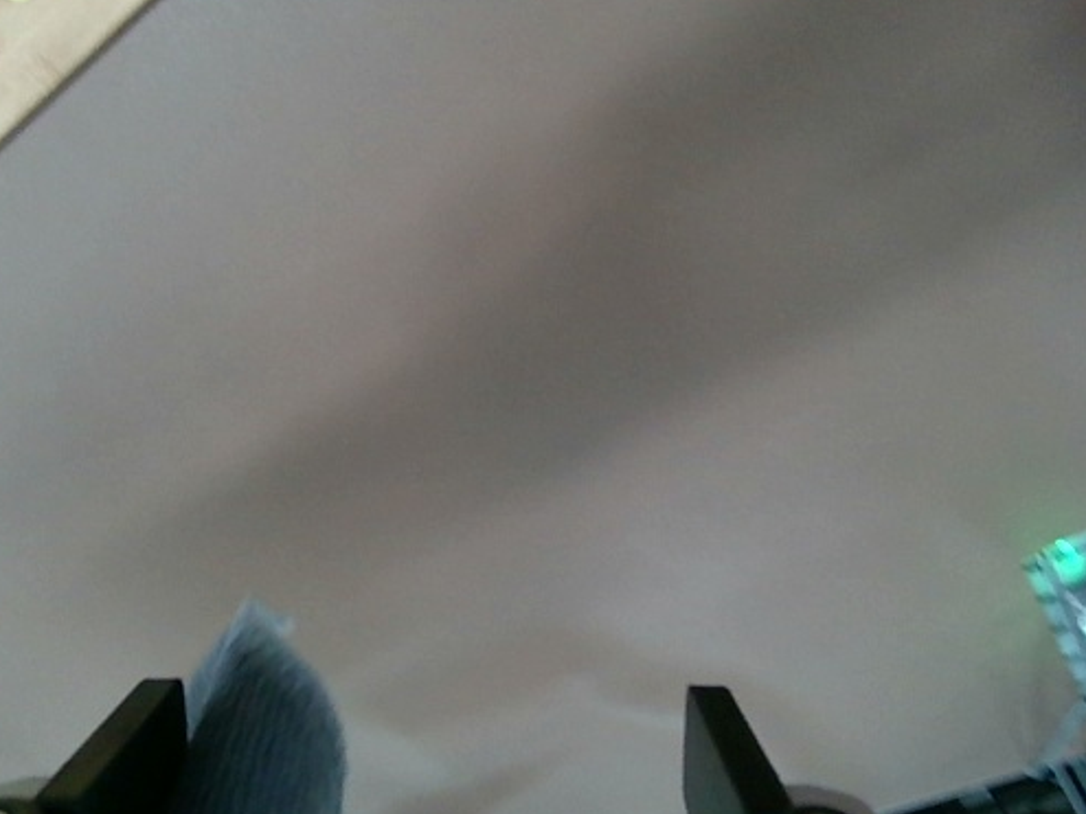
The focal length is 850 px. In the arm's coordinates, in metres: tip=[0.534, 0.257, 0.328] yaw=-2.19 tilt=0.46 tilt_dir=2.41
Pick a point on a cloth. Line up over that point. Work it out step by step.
Cloth: pixel (266, 795)
Spot straight below the gripper: (502, 160)
Offset right in the picture ~ -0.028 m
Offset up in the picture ~ 0.005 m, ignoring height (the point only appears below the landing spot because of the viewpoint)
Picture right, in the arm's axes = (cos(yaw), sin(yaw)) = (cos(-2.19), sin(-2.19)) = (-0.580, -0.814)
Picture up, in the arm's axes = (-sin(yaw), cos(yaw)) = (0.814, -0.580)
Move = offset right * picture right + offset up * picture up = -0.028 * (-0.580, -0.814) + 0.005 * (0.814, -0.580) = (0.020, 0.020) m
Goal = tip + move = (0.534, 0.257) + (0.020, 0.020) = (0.554, 0.277) m
Length of the move = sqrt(0.020**2 + 0.020**2) = 0.028 m
Already lined up (within 0.02 m)? 0.028 >= 0.02, so no
